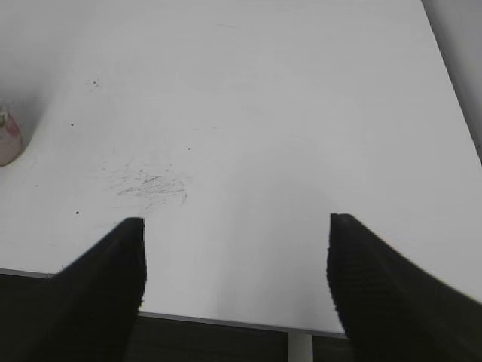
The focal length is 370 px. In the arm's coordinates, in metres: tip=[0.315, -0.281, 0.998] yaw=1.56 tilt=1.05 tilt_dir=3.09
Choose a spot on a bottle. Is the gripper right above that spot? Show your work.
Bottle: at (7, 139)
Spot straight below the gripper: (215, 361)
Gap right in the picture ~ -0.227 m
Gap up in the picture ~ 0.213 m
Picture right, in the arm's axes = (cos(yaw), sin(yaw)) = (cos(1.56), sin(1.56)) = (0.011, 1.000)
Picture up, in the arm's axes = (-sin(yaw), cos(yaw)) = (-1.000, 0.011)
Move = gap right * picture right + gap up * picture up = -0.227 * (0.011, 1.000) + 0.213 * (-1.000, 0.011) = (-0.215, -0.225) m
Target = tip + move = (0.315, -0.281) + (-0.215, -0.225) = (0.100, -0.506) m
Length of the move = sqrt((-0.215)**2 + (-0.225)**2) = 0.311 m
Lined up (within 0.02 m)? 0.311 >= 0.02, so no
